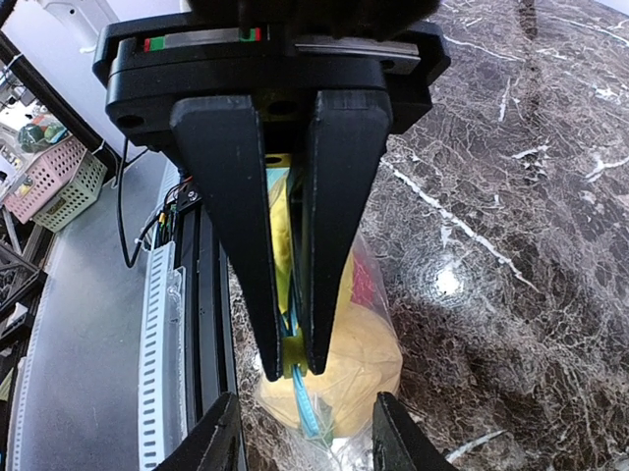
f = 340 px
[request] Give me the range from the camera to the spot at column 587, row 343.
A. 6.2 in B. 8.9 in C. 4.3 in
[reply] A
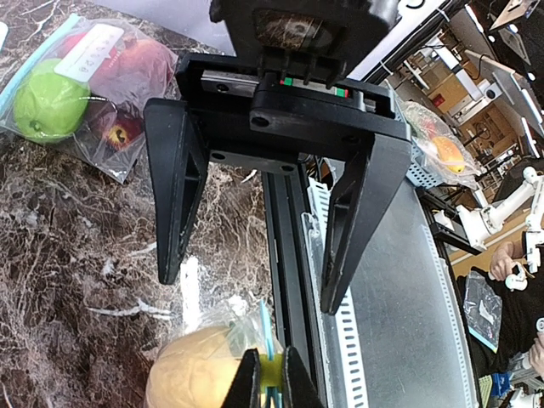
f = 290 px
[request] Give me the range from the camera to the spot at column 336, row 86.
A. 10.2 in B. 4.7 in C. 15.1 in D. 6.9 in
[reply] B
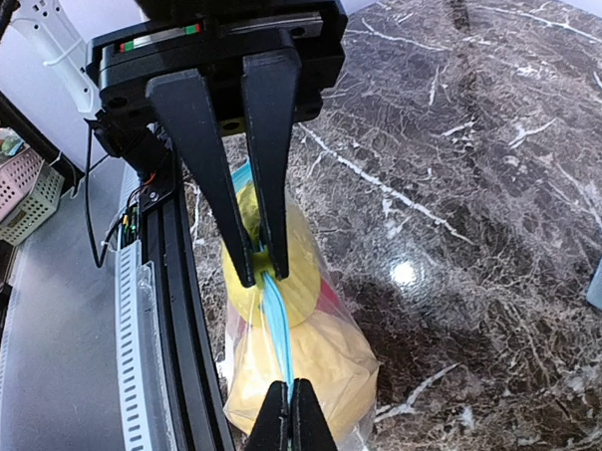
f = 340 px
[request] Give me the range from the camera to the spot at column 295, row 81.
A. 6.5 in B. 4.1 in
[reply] B
